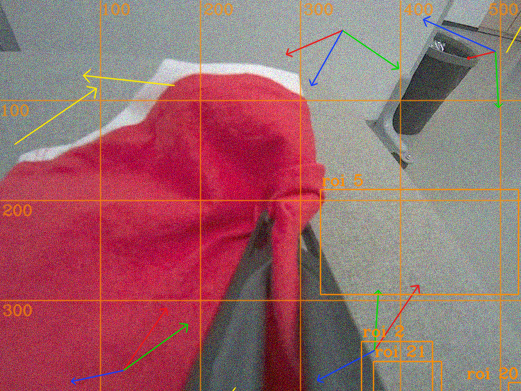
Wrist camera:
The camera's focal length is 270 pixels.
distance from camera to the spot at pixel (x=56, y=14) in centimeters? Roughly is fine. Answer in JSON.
{"estimate_cm": 50}
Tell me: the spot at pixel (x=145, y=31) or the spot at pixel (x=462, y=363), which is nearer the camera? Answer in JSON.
{"estimate": "spot at pixel (x=462, y=363)"}
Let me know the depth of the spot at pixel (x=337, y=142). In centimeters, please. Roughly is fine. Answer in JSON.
{"estimate_cm": 29}
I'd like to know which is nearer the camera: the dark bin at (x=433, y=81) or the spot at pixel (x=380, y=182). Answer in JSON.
{"estimate": "spot at pixel (x=380, y=182)"}
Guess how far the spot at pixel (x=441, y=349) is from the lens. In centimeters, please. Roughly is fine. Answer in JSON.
{"estimate_cm": 16}
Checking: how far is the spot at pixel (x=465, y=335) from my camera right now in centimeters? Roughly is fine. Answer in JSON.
{"estimate_cm": 17}
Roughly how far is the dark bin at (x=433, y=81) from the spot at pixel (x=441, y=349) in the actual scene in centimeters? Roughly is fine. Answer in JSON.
{"estimate_cm": 93}
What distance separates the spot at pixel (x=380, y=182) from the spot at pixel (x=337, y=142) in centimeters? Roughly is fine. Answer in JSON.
{"estimate_cm": 6}
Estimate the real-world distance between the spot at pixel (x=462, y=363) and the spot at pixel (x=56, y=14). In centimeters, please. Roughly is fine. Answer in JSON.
{"estimate_cm": 76}
